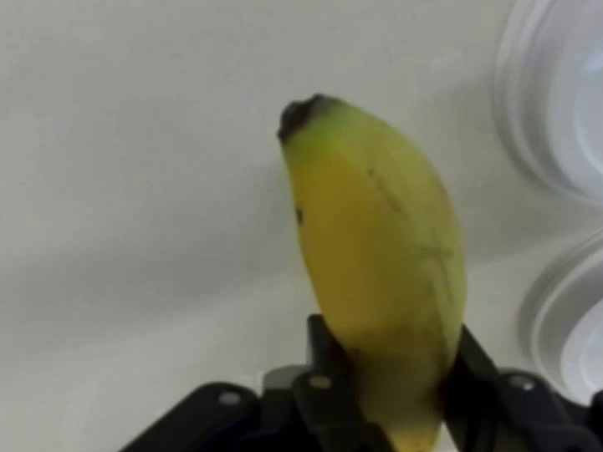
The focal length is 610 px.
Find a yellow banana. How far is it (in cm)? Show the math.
Pixel: (375, 235)
Edge pixels: (317, 301), (462, 257)
Span in the image = √((462 − 317)² + (301 − 257)²) = 152 px
Physical span ≈ 3.3 cm
Depth = focal length × physical span / span in the image = 610 × 3.3 / 152 = 13.2 cm
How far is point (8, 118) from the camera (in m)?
0.177
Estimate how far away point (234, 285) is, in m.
0.214
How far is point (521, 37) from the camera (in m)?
0.154
